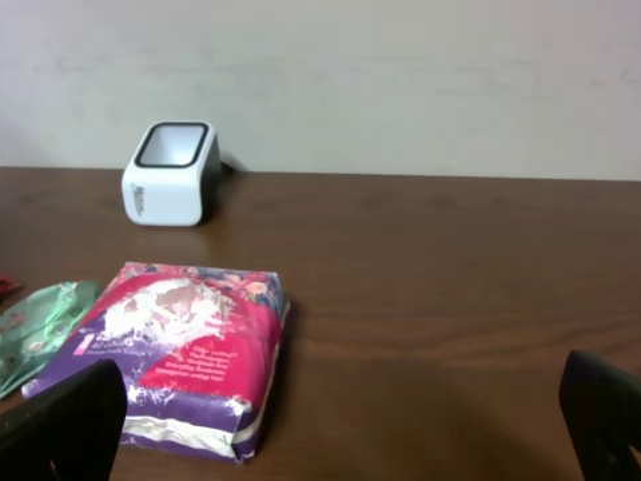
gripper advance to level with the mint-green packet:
0.161m
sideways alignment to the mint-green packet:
0.221m left
